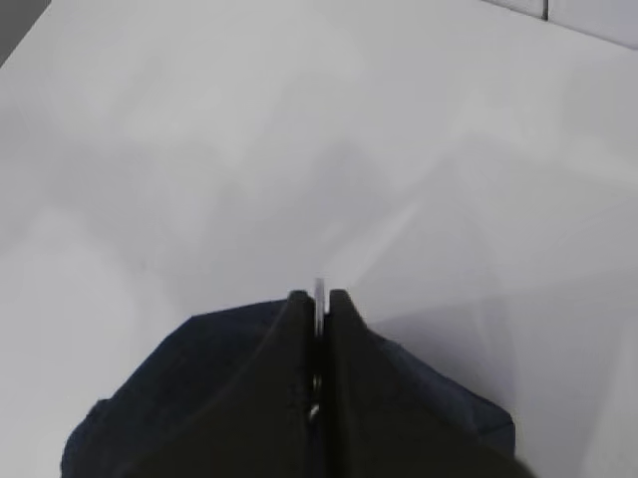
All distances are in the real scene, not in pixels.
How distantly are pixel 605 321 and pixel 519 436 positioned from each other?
0.268 feet

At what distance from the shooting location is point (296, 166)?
399 mm

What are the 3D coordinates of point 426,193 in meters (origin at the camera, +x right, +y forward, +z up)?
(0.075, 0.349, 0.019)

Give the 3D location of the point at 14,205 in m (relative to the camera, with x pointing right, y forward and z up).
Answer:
(-0.316, 0.508, 0.016)

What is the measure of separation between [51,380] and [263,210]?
0.226 meters

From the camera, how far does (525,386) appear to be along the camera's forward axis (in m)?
0.285

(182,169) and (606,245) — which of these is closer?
(606,245)

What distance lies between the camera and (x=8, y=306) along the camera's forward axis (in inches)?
17.93

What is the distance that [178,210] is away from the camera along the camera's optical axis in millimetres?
426

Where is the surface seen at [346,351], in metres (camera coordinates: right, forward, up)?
(0.005, 0.088, -0.024)

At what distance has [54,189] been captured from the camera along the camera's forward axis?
494mm

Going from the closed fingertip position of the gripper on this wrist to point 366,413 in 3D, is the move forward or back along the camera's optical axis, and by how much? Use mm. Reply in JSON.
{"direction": "back", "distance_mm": 51}

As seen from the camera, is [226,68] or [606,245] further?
[226,68]

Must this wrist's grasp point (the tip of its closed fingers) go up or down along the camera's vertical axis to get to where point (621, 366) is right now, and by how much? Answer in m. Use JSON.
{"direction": "down", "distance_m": 0.055}

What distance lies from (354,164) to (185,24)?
0.267 m

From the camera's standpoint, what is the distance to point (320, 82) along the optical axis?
42.0 cm

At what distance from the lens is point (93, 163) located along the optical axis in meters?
0.487

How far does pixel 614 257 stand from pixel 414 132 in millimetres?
157

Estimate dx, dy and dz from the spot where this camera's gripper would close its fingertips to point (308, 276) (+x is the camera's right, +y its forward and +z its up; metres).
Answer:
(-0.008, 0.238, -0.016)

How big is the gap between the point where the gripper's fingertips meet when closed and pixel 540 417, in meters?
0.216

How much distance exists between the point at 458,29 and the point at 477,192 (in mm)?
141

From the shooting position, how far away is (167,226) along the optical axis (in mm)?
424

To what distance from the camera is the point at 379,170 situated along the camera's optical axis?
0.370 metres

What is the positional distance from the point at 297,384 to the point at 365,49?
380 mm
